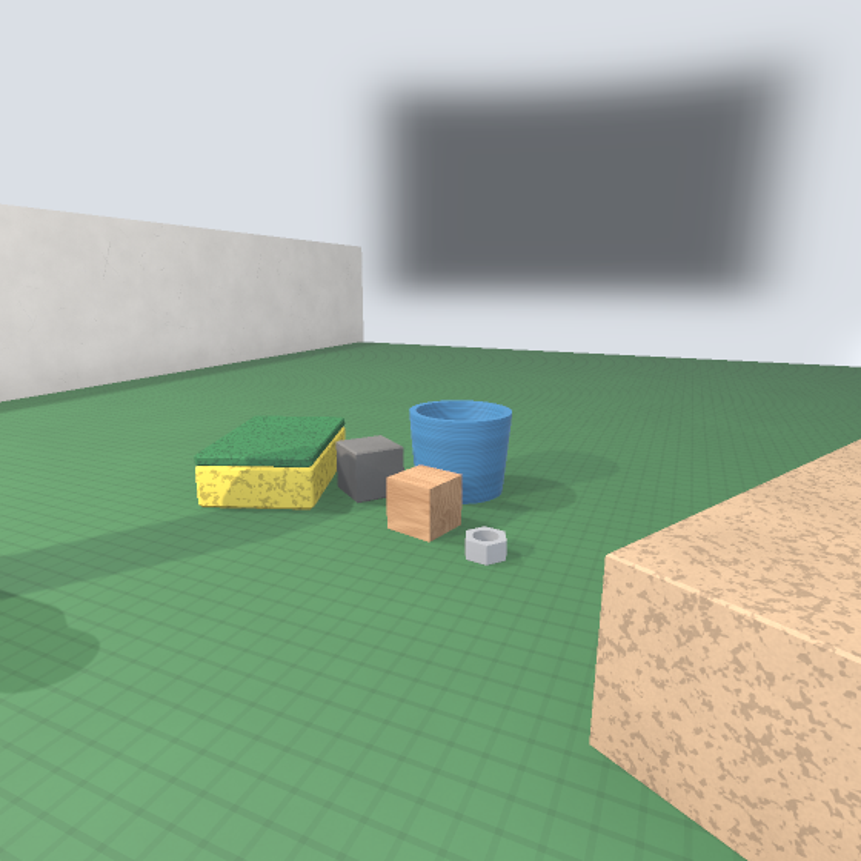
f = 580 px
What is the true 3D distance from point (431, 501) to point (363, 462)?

Roughly 7 centimeters.

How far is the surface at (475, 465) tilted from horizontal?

Roughly 85°.

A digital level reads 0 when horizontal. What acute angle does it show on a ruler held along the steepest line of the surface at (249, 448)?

Roughly 0°.

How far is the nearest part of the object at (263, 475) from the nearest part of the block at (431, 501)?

Roughly 5 centimeters.

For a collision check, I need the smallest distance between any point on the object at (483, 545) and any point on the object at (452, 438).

Roughly 6 centimeters.

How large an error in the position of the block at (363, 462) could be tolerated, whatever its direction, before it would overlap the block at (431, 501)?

Roughly 3 centimeters.

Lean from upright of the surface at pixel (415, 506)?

Roughly 0°.

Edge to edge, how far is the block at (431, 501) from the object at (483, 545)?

Roughly 2 centimeters.

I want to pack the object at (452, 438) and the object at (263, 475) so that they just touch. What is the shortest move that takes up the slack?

Roughly 5 centimeters.

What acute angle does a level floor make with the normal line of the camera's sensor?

Roughly 14°.

